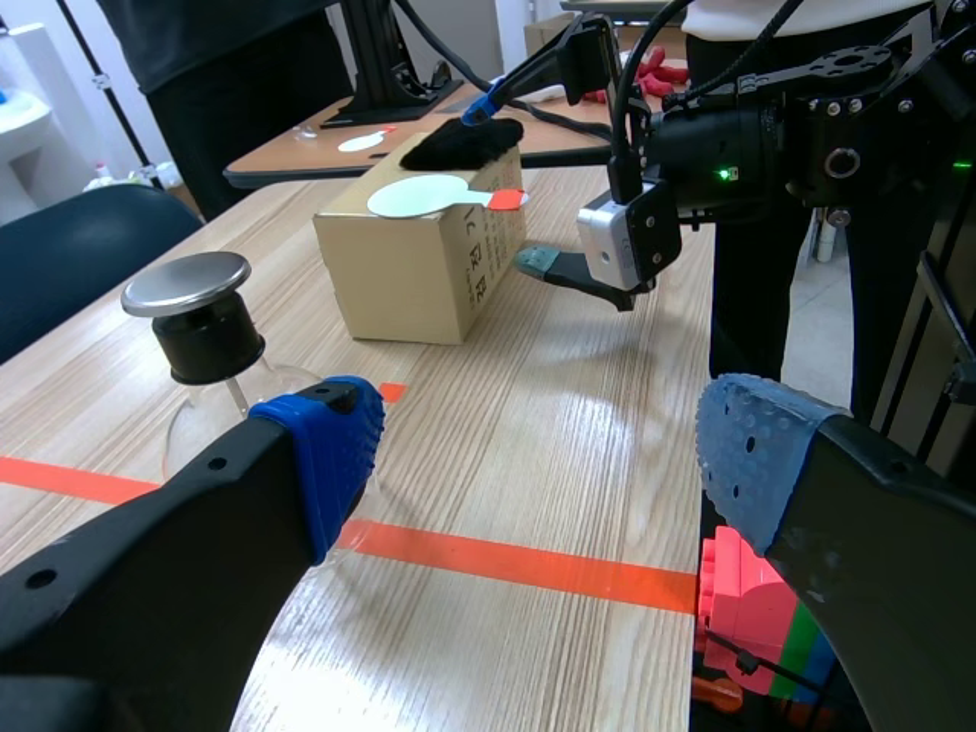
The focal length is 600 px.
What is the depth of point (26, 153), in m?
1.950
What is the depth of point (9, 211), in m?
1.991
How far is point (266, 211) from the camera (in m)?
0.741
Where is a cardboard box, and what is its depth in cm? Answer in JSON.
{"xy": [412, 278], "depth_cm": 41.6}
